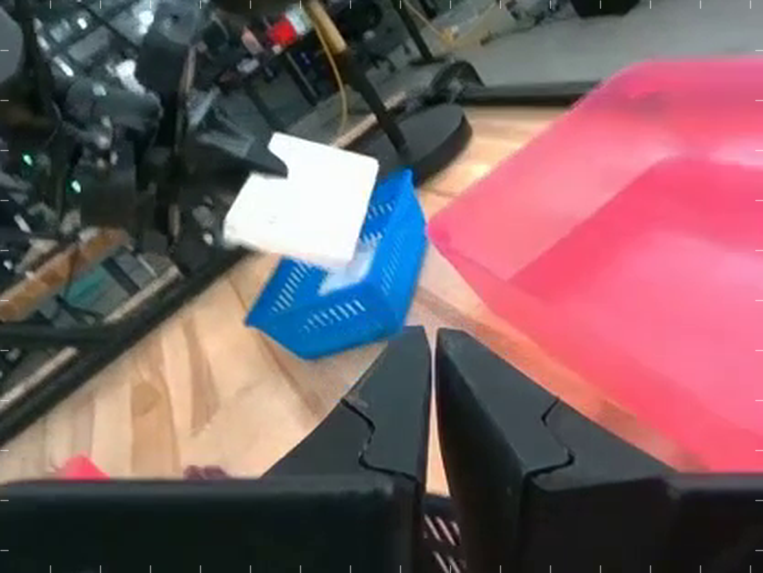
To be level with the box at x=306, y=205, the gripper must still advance 31 centimeters.
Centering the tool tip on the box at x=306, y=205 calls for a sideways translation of 7 centimeters left.
